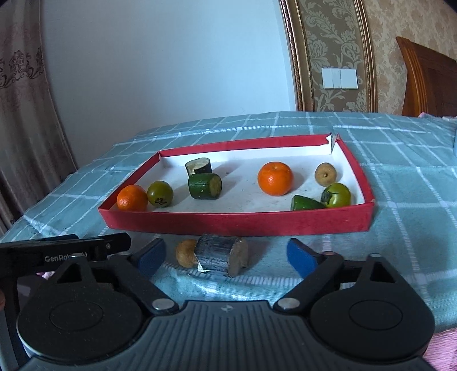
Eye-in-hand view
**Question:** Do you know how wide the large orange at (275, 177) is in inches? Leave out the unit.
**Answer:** 1.7

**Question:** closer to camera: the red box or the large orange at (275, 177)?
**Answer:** red box

